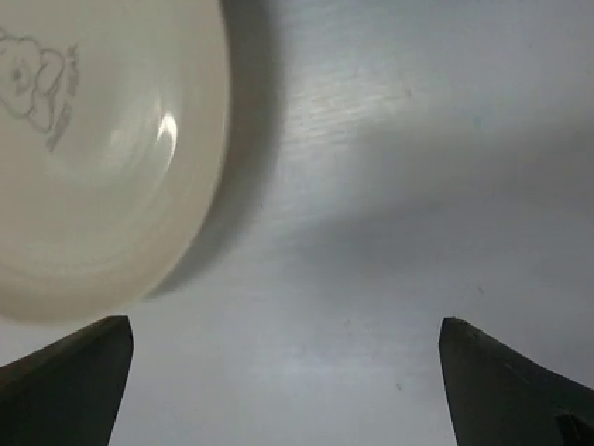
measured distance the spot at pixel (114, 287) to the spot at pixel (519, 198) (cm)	17.0
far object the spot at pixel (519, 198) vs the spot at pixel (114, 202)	spot at pixel (114, 202)
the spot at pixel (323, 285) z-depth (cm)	21.4
